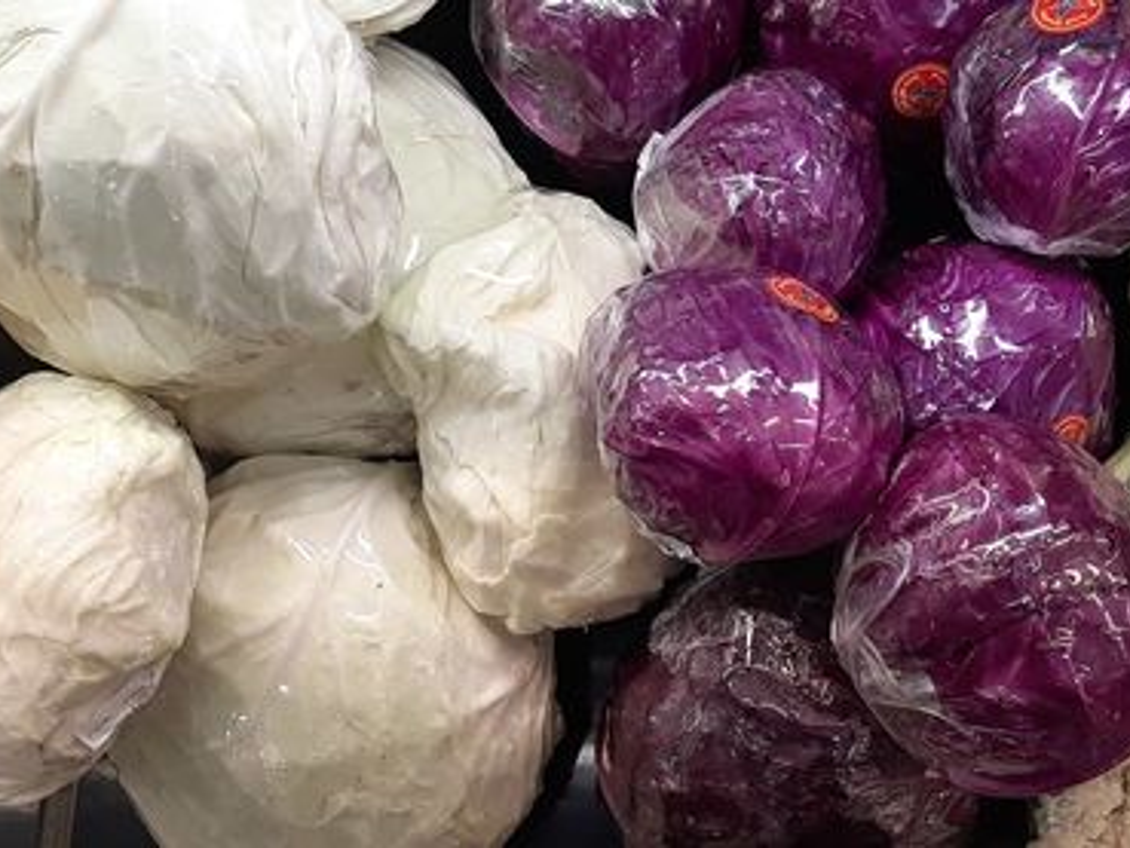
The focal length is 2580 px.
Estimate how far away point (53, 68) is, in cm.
102.4
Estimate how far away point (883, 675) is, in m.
1.069
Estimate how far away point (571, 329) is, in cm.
113.2
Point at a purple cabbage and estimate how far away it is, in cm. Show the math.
Pixel: (1009, 610)
Edge pixels: (932, 427), (1079, 782)
Apparent span = sqrt((1079 - 932)**2 + (782 - 427)**2) = 384 px
Real span ~ 15.8 cm
Distance from the camera = focal length * real span / apparent span = 2580 * 15.8 / 384 = 106.2 cm
